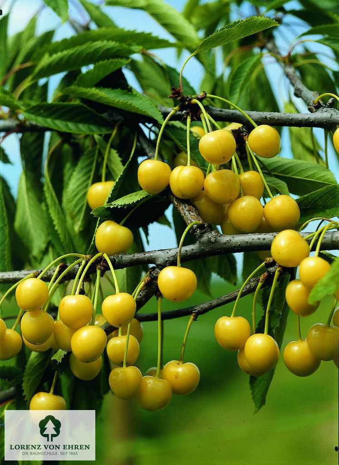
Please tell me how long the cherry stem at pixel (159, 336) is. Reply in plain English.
Physically, the cherry stem at pixel (159, 336) is about 4.7 cm in length.

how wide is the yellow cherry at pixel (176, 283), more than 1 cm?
Yes.

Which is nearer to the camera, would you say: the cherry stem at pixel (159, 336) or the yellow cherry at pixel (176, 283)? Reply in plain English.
Between the cherry stem at pixel (159, 336) and the yellow cherry at pixel (176, 283), the one more in the foreground is the yellow cherry.

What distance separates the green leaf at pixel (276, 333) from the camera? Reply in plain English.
The image puts the green leaf at pixel (276, 333) at a depth of 40.0 cm.

